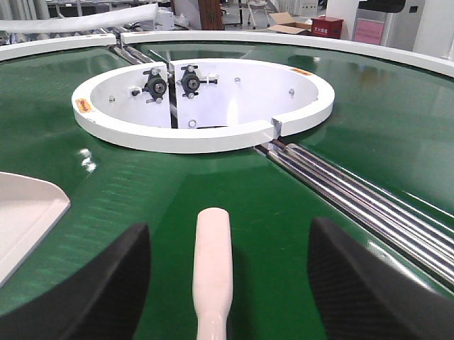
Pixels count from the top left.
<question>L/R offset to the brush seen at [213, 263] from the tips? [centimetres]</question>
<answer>1.2 centimeters to the left</answer>
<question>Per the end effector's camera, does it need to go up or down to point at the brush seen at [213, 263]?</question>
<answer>down</answer>
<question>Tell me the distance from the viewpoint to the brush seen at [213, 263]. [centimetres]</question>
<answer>about 34.4 centimeters</answer>
